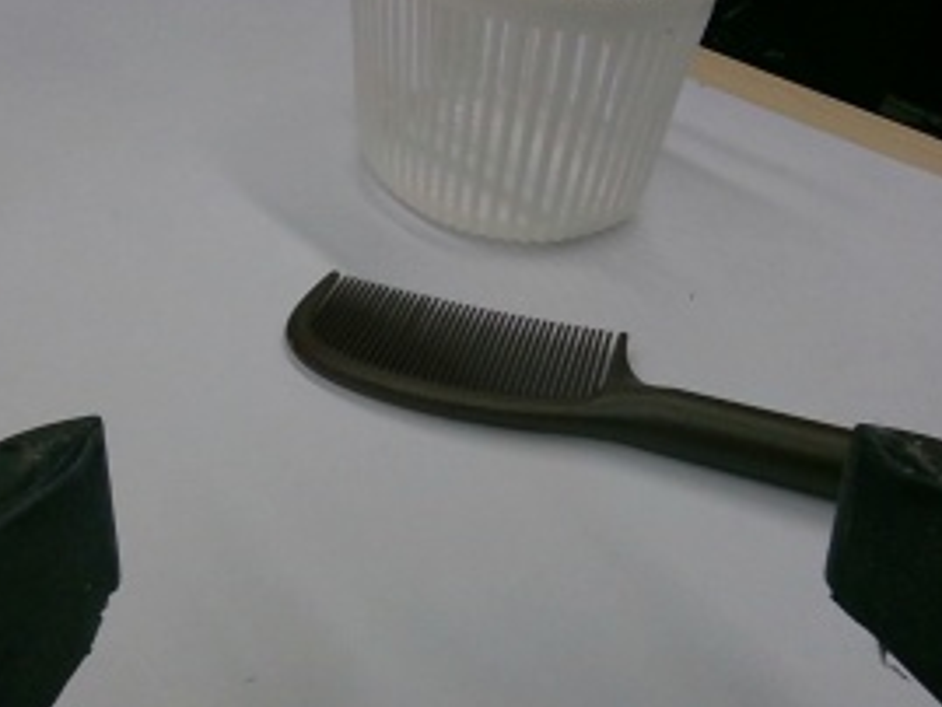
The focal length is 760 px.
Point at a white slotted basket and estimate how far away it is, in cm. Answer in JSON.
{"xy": [516, 75], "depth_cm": 23.6}
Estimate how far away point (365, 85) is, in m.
0.29
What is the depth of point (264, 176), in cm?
31.7
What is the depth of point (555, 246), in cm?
28.9
